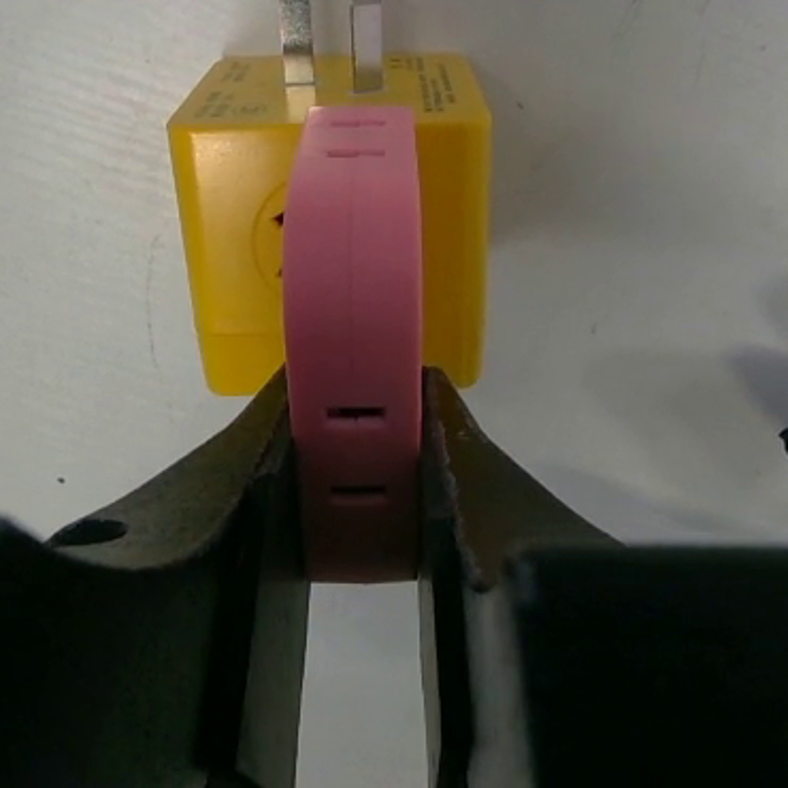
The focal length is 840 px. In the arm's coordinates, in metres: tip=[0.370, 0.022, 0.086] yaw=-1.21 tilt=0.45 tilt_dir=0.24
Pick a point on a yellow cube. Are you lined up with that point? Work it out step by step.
Yellow cube: pixel (228, 214)
Going straight down, the gripper lands at: (368, 226)
Error right in the image ≈ -0.025 m
Error up in the image ≈ 0.028 m
Image right, in the arm's axes = (cos(yaw), sin(yaw)) = (cos(-1.21), sin(-1.21)) = (0.353, -0.936)
Image up, in the arm's axes = (-sin(yaw), cos(yaw)) = (0.936, 0.353)
Move = error right × image right + error up × image up = -0.025 × (0.353, -0.936) + 0.028 × (0.936, 0.353) = (0.017, 0.033) m
Goal = tip + move = (0.370, 0.022) + (0.017, 0.033) = (0.387, 0.055) m
Length of the move = √(0.017² + 0.033²) = 0.037 m
Lined up (within 0.02 m)? 0.037 ≥ 0.02, so no
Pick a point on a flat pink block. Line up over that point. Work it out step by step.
Flat pink block: pixel (352, 258)
Going straight down, the gripper lands at: (368, 226)
Error right in the image ≈ -0.003 m
Error up in the image ≈ 0.041 m, ignoring height (the point only appears below the landing spot because of the viewpoint)
Image right, in the arm's axes = (cos(yaw), sin(yaw)) = (cos(-1.21), sin(-1.21)) = (0.353, -0.936)
Image up, in the arm's axes = (-sin(yaw), cos(yaw)) = (0.936, 0.353)
Move = error right × image right + error up × image up = -0.003 × (0.353, -0.936) + 0.041 × (0.936, 0.353) = (0.037, 0.017) m
Goal = tip + move = (0.370, 0.022) + (0.037, 0.017) = (0.407, 0.039) m
Length of the move = √(0.037² + 0.017²) = 0.041 m
Lined up to begin with (within 0.02 m)? 0.041 ≥ 0.02, so no
